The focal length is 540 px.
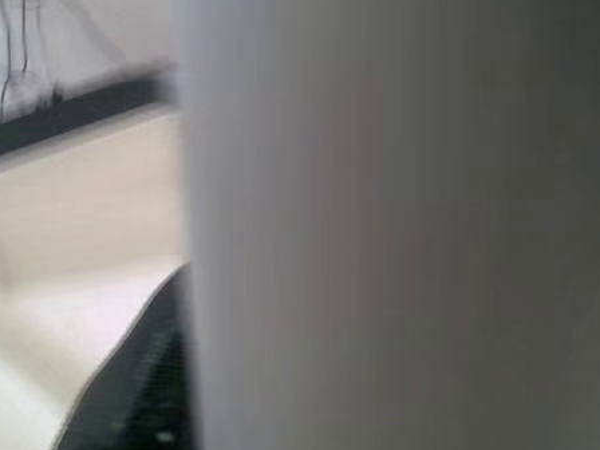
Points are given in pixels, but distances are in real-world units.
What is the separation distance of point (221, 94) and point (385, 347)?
0.091 ft

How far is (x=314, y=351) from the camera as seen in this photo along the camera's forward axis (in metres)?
0.053

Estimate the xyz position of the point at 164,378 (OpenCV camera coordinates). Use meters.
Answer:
(-0.016, 0.018, 0.065)

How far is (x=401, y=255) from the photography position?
0.154 ft

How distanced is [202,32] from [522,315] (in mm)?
37

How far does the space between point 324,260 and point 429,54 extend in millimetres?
20

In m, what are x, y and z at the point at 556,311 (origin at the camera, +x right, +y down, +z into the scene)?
(0.023, 0.008, 0.049)

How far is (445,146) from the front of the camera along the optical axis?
4.3 cm

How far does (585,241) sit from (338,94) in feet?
0.080

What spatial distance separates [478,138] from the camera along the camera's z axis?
0.042m

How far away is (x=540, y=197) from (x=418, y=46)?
1.6 centimetres

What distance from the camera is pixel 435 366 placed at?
2.05 inches

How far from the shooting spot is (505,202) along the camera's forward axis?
0.146ft

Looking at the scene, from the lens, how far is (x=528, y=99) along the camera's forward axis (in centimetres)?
4.1

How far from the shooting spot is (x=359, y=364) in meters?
0.053

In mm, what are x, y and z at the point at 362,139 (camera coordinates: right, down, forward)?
(5, -7, 44)

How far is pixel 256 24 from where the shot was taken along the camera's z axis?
0.143 ft
